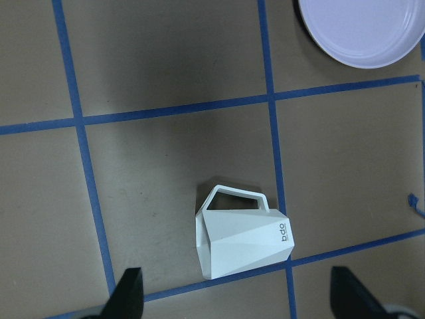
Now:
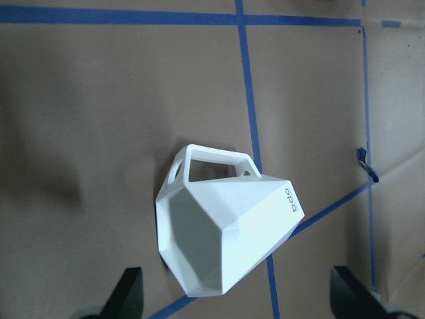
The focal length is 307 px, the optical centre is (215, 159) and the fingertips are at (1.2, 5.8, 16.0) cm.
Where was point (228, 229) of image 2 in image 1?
[216, 242]
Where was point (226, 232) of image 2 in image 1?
[214, 244]
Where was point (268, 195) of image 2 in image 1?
[261, 226]
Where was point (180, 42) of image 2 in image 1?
[219, 119]
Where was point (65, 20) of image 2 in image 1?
[151, 115]
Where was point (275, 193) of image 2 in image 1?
[269, 225]
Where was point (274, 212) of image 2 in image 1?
[262, 238]
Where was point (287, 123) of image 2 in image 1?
[314, 170]
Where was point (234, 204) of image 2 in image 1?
[228, 228]
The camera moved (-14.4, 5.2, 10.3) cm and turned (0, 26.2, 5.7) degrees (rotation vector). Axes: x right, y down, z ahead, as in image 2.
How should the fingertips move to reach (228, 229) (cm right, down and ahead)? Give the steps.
Same point in image 1: (216, 242)
Lens distortion: small
With the camera's turn undone = (216, 242) rotated by (0, -26.2, -5.7) degrees = (75, 258)
Parallax in x = 75 - 228 = -153 px
Pixels from centre = 75 - 215 = -140 px
Depth = (focal length · move right - pixels from centre · move ahead) / parallax = (307 · (-14.4) - (-140) · 10.3) / (-153) = (-4420.8 - (-1442)) / (-153) = -2978.8 / (-153) = 19.5 cm
Right of the camera = (x - centre x) · depth / focal length = (228 - 215) · 19.5 / 307 = 0.8 cm
Down from the camera = (y - centre y) · depth / focal length = (229 - 159) · 19.5 / 307 = 4.4 cm
From the fingertips = (right, down, depth) - fingertips = (0.8, 4.4, 19.5) - (1.2, 5.8, 16.0) = (-0.4, -1.4, 3.5) cm
Would closing now pinch that exact spot? no
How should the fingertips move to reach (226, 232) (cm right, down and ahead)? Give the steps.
Same point in image 1: (214, 244)
Lens distortion: small
With the camera's turn undone = (214, 244) rotated by (0, -26.2, -5.7) degrees = (73, 260)
Parallax in x = 73 - 226 = -153 px
Pixels from centre = 73 - 215 = -142 px
Depth = (focal length · move right - pixels from centre · move ahead) / parallax = (307 · (-14.4) - (-142) · 10.3) / (-153) = (-4420.8 - (-1462.6)) / (-153) = -2958.2 / (-153) = 19.3 cm
Right of the camera = (x - centre x) · depth / focal length = (226 - 215) · 19.3 / 307 = 0.7 cm
Down from the camera = (y - centre y) · depth / focal length = (232 - 159) · 19.3 / 307 = 4.6 cm
From the fingertips = (right, down, depth) - fingertips = (0.7, 4.6, 19.3) - (1.2, 5.8, 16.0) = (-0.5, -1.2, 3.3) cm
Would closing now pinch that exact spot? no
